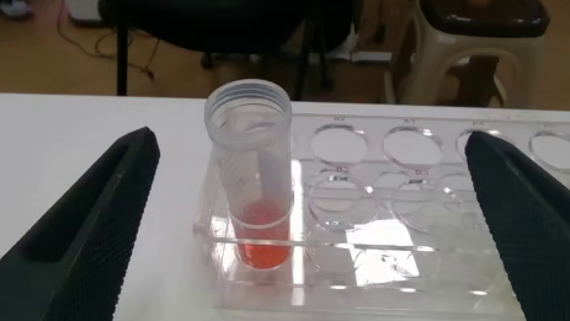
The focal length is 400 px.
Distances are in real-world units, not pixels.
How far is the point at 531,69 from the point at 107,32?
1.694 m

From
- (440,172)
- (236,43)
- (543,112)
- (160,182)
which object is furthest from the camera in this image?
(236,43)

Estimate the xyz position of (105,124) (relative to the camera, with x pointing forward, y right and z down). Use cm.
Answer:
(31.7, -14.4, -2.8)

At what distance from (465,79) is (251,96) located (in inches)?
55.59

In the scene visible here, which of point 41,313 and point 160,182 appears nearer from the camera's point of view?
point 41,313

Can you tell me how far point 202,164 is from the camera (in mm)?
287

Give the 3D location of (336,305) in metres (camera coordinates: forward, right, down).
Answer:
(0.217, 0.028, 0.079)

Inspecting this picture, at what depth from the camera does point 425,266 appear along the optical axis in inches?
9.06

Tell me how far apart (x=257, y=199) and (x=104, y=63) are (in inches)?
67.72

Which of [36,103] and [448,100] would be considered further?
[448,100]

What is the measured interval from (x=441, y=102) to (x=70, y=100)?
1.355 m

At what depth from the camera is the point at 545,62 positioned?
5.390ft

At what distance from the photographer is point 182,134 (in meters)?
0.308

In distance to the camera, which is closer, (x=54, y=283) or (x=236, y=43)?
(x=54, y=283)

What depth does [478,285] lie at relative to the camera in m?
0.223

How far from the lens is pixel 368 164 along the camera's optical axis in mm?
208

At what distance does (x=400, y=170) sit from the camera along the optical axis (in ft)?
0.675

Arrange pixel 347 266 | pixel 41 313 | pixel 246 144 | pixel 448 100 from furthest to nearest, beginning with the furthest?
pixel 448 100, pixel 347 266, pixel 246 144, pixel 41 313

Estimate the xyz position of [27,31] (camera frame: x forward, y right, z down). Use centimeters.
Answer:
(183.5, -119.8, -60.1)

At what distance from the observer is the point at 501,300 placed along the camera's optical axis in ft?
0.715

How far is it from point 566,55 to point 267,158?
199.4cm

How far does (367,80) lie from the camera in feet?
5.134

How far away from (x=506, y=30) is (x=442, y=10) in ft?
0.505
